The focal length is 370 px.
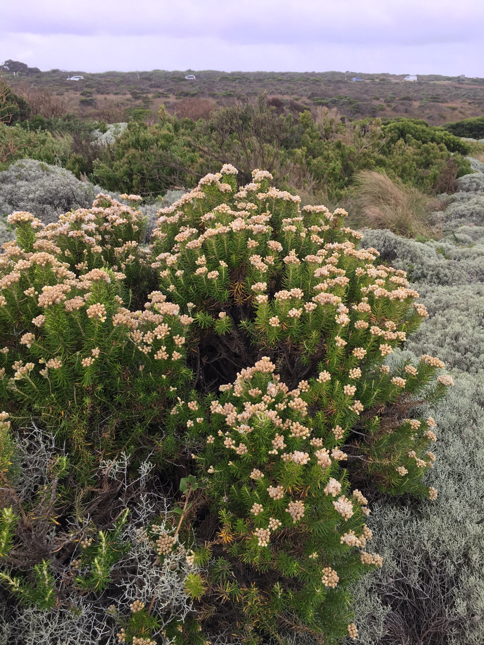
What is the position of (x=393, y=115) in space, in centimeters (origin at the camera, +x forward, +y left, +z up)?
(3034, -1240, 1704)

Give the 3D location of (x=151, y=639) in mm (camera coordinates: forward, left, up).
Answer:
(1591, 390, -1364)

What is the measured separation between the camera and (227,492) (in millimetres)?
1956

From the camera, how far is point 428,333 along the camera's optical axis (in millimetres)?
4652

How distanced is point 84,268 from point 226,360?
4.20ft

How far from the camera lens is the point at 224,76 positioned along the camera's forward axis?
6078 centimetres

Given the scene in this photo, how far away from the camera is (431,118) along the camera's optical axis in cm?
2944

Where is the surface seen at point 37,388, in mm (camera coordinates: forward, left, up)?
(1864, 1033, -333)

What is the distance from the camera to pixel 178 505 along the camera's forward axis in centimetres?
198

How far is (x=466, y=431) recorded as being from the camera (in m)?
3.13

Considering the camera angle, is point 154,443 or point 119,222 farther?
point 119,222

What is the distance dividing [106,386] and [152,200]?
633 centimetres

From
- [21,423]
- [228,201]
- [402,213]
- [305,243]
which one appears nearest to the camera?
[21,423]

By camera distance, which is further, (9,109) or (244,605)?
(9,109)

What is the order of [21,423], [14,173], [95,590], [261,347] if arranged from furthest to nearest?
[14,173], [261,347], [21,423], [95,590]

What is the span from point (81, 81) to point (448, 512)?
60.8m

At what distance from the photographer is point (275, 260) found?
280 cm

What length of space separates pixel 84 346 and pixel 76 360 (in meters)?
0.09

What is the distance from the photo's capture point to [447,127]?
21.7m

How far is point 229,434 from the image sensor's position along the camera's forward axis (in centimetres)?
191

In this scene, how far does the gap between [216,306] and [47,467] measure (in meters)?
1.46

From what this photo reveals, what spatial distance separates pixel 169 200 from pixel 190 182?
0.63m

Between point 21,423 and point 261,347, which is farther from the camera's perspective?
point 261,347
